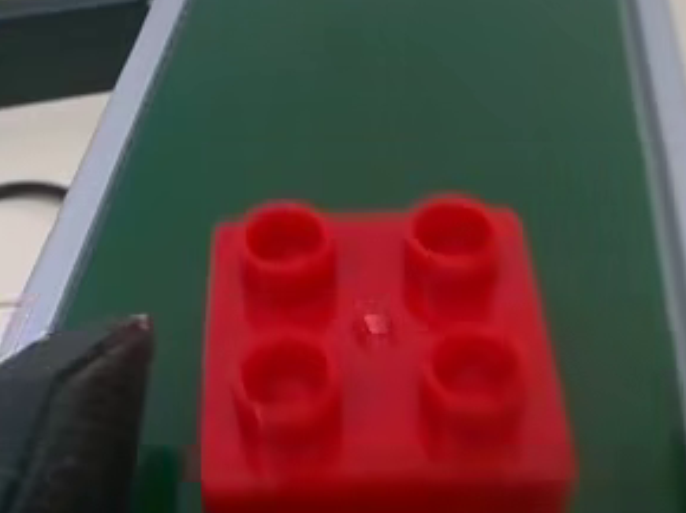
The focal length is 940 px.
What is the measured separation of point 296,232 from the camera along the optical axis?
9.8 centimetres

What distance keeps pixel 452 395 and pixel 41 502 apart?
3.5 cm

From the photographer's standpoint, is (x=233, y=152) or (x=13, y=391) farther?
(x=233, y=152)

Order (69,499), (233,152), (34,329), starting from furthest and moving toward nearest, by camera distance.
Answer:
(233,152) > (34,329) > (69,499)

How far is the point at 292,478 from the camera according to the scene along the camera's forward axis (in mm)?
81

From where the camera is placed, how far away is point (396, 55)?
0.160 meters

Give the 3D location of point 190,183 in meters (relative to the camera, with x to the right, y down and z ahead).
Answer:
(-0.023, -0.011, 0.139)

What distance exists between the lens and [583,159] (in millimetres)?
141

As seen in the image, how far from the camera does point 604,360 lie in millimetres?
115

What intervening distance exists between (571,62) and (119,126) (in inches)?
2.97

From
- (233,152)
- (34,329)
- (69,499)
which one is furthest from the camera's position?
(233,152)

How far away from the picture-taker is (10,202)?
0.846 ft

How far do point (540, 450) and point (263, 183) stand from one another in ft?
0.230

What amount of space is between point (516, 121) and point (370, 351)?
69 millimetres

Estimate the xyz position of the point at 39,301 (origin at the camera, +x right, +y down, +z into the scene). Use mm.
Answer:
(-40, 6, 122)

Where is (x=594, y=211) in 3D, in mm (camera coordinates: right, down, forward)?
(36, -6, 133)

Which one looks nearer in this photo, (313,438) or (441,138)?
(313,438)

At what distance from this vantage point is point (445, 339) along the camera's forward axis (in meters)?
0.085

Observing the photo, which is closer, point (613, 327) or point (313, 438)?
point (313, 438)

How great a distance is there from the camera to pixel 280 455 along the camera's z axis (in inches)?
3.23

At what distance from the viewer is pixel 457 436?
0.270 feet

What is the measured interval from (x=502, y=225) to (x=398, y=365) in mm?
19
